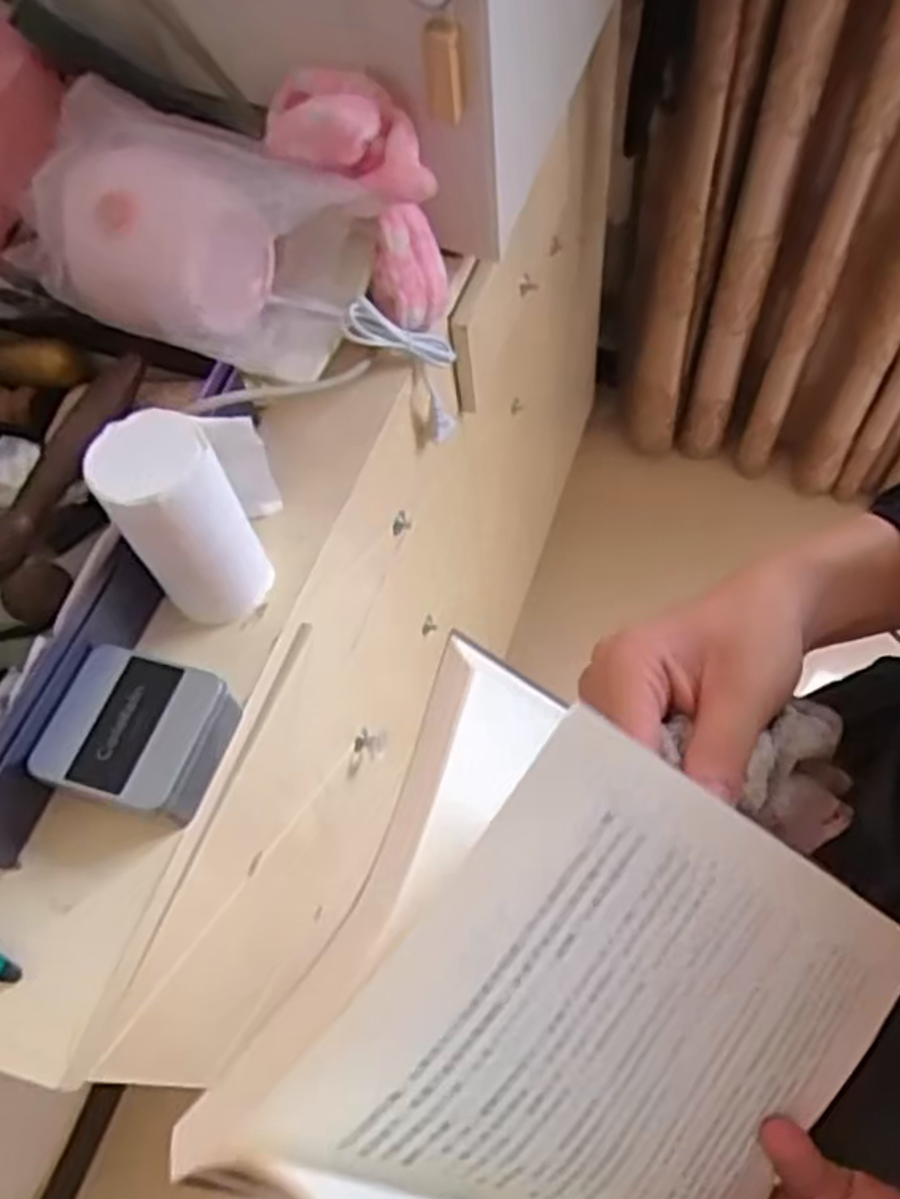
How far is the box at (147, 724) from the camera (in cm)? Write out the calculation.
Edges: (57, 706), (223, 756)
Real size ≈ 10.2 cm
Size in the image = √((223 - 57)² + (756 - 706)²) = 173 px
Focal length ≈ 920 px
Distance from the camera = focal length × real size / size in the image = 920 × 10.2 / 173 = 54.2 cm
